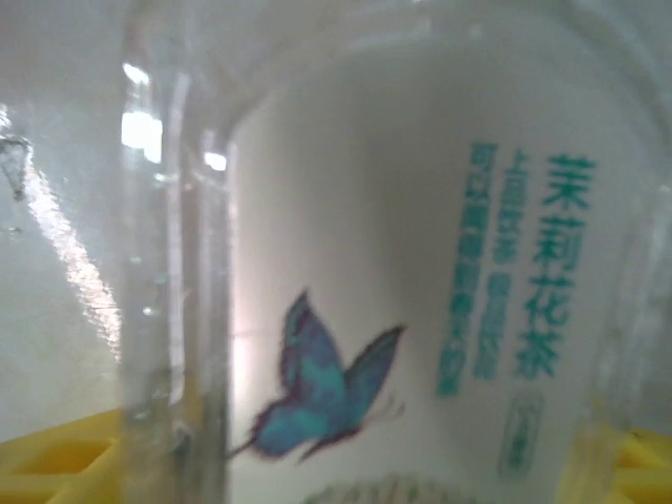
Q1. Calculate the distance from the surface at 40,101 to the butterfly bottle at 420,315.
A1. About 0.083 m

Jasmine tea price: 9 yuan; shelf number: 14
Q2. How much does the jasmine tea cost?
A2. 9 yuan

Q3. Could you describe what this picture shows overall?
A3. A clear container with a pale label fills most of the view, seen very close up and a little blurry. The label has teal Chinese writing and a picture of a winged insect in blue. Yellow parts show at the lower left and right edges, and a shiny grey surface lies behind.

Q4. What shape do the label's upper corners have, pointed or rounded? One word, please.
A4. Rounded

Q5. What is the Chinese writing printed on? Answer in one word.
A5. Label

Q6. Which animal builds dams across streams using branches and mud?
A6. A beaver

